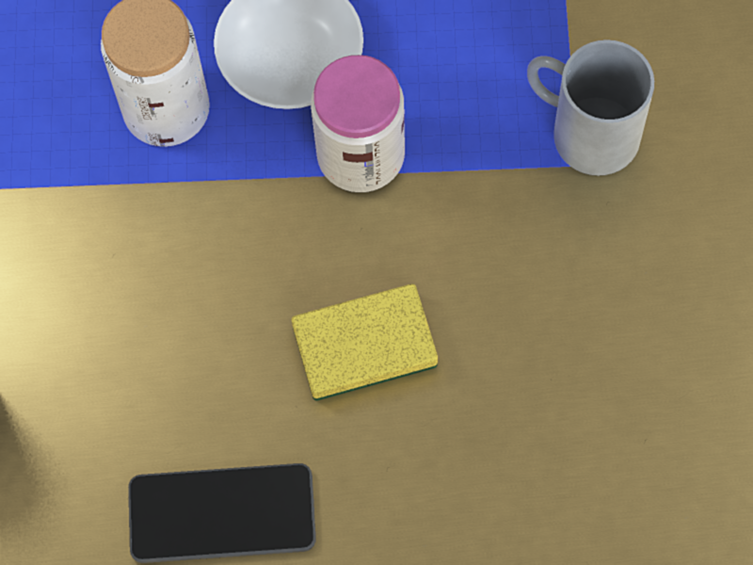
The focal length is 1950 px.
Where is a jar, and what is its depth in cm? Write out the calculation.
Position in the image: (155, 71)
Edge pixels: (111, 82), (198, 60)
Size in the image = sqrt((198 - 111)^2 + (82 - 60)^2) = 90 px
True size: about 7.8 cm
Distance = focal length * true size / size in the image = 1950 * 7.8 / 90 = 169.0 cm
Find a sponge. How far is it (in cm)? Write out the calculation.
Position in the image: (364, 342)
Edge pixels: (302, 359), (427, 324)
Size in the image = sqrt((427 - 302)^2 + (359 - 324)^2) = 130 px
True size: about 11.3 cm
Distance = focal length * true size / size in the image = 1950 * 11.3 / 130 = 169.5 cm
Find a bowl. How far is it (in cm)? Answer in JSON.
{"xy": [283, 46], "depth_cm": 182.0}
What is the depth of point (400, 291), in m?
1.712
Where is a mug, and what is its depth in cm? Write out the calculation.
Position in the image: (600, 94)
Edge pixels: (555, 120), (651, 94)
Size in the image = sqrt((651 - 555)^2 + (120 - 94)^2) = 99 px
True size: about 8.8 cm
Distance = focal length * true size / size in the image = 1950 * 8.8 / 99 = 173.3 cm
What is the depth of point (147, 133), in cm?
176.3
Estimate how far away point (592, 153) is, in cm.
173.1
